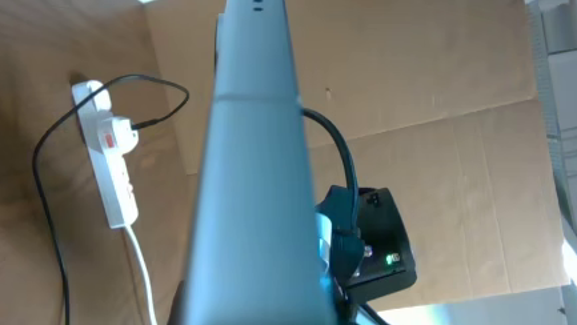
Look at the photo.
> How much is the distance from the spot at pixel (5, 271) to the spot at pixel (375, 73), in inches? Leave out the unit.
30.8
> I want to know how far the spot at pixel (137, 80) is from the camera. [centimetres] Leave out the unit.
82.4
